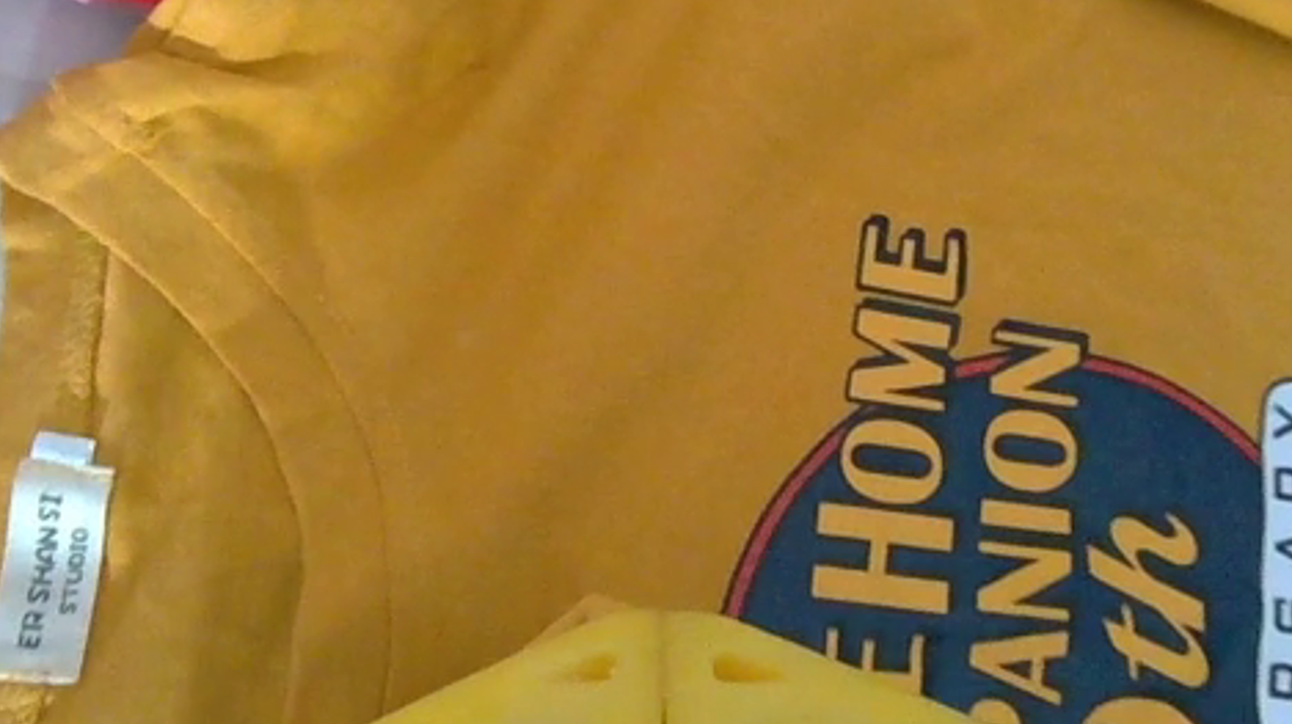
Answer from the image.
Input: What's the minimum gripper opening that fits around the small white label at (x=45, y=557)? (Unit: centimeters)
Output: 1.7 centimeters
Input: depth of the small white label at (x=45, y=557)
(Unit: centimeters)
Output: 19.8 centimeters
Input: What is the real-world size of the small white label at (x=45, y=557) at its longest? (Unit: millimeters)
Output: 45 millimeters
